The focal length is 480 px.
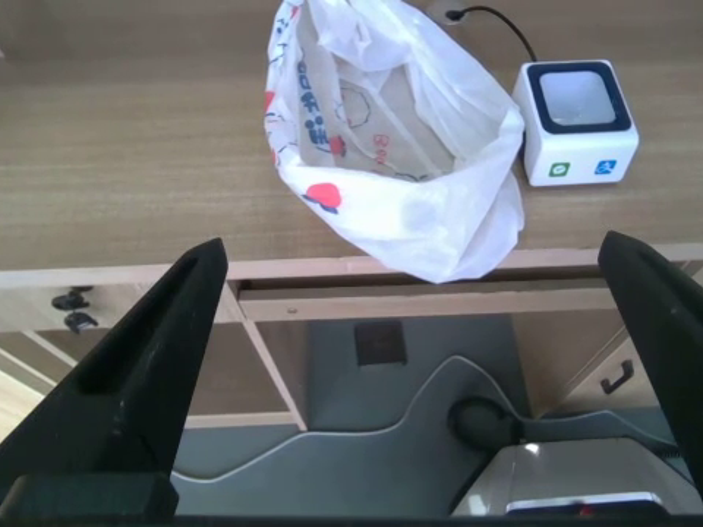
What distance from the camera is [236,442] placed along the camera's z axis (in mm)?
1040

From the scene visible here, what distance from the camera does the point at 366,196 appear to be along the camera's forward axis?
0.360 m

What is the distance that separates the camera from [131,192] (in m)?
0.490

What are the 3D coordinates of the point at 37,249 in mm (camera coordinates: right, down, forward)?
(-289, -13, 454)

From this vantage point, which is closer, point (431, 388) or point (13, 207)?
point (13, 207)

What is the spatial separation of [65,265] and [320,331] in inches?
30.14

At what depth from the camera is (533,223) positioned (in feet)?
1.492

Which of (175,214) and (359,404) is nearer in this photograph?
(175,214)

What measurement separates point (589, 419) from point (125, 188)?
3.339 ft

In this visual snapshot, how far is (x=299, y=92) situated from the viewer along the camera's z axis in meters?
0.458

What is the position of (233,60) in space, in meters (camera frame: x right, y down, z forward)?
(-0.146, -0.251, 0.612)

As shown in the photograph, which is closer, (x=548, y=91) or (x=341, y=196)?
(x=341, y=196)

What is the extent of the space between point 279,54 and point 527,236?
28.4 centimetres

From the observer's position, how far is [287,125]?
1.276ft

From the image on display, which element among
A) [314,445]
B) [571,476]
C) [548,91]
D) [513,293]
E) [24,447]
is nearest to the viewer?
[24,447]

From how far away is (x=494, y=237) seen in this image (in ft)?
1.363

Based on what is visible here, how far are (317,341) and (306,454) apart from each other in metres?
0.255

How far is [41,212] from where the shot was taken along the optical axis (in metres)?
0.479

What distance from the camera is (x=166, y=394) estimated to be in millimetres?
93

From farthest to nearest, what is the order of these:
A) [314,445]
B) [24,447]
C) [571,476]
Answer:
1. [314,445]
2. [571,476]
3. [24,447]

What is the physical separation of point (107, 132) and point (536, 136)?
450 millimetres

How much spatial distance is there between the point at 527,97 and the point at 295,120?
0.743ft

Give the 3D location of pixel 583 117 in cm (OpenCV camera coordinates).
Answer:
(21.7, -13.6, 45.0)
